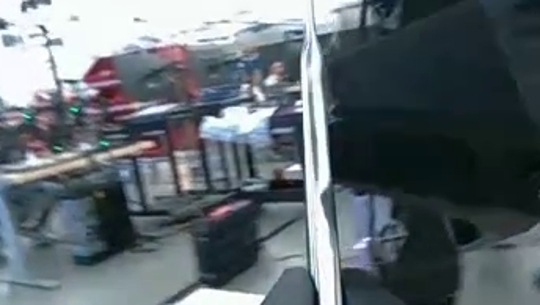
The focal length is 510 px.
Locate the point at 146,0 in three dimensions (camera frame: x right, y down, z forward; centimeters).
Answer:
(-114.1, -139.4, 489.9)

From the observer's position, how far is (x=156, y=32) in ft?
16.175

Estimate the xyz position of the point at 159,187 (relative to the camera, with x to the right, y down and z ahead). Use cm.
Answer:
(-103.5, 33.8, 479.0)

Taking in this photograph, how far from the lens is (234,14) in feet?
16.441

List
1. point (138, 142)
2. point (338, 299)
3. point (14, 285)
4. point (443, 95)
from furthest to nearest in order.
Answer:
1. point (138, 142)
2. point (14, 285)
3. point (443, 95)
4. point (338, 299)

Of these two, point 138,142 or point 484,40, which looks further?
point 138,142

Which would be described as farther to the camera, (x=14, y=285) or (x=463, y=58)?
(x=14, y=285)

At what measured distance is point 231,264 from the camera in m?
3.217

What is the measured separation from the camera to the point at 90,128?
4.503m

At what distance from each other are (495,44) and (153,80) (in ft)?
15.497

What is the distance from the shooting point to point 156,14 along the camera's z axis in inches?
193.55

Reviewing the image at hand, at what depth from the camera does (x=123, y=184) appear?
4241 mm

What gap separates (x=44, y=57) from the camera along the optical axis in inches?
187.33

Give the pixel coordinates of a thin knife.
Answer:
(314,231)

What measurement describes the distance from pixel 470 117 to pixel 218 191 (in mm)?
4640

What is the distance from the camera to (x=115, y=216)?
4107 millimetres

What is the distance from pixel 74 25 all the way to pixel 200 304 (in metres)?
4.573
